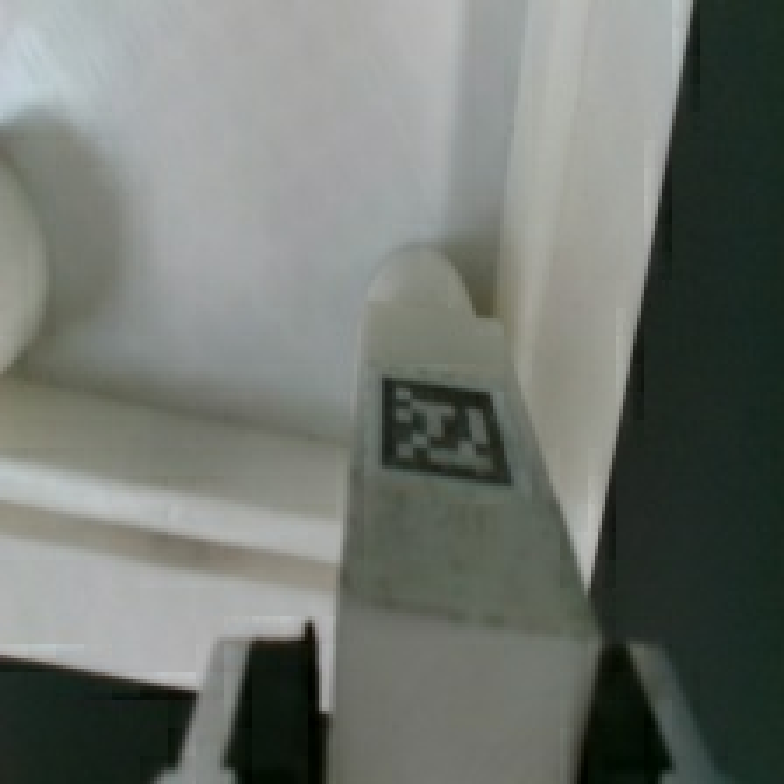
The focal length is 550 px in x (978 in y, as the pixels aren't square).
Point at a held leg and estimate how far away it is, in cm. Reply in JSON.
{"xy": [449, 526], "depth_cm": 7.2}
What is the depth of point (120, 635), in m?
0.135
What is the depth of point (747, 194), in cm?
14.4
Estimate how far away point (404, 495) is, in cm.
7.5
